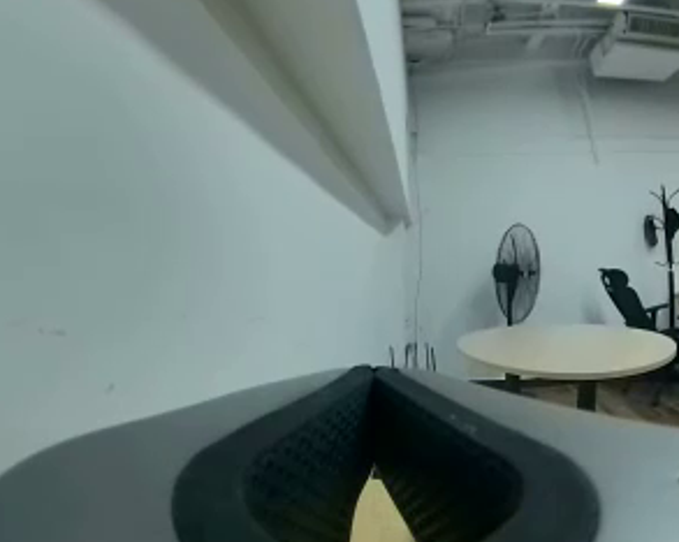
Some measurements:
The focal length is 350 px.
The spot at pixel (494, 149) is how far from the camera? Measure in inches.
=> 116.0 inches
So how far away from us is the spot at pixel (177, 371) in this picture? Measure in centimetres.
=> 33.7 centimetres
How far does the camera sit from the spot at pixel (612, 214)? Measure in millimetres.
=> 2692 millimetres
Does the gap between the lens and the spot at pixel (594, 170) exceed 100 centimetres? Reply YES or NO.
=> YES
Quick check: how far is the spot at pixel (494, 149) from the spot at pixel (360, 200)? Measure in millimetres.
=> 2247 millimetres
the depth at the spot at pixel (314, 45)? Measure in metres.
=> 0.467 metres
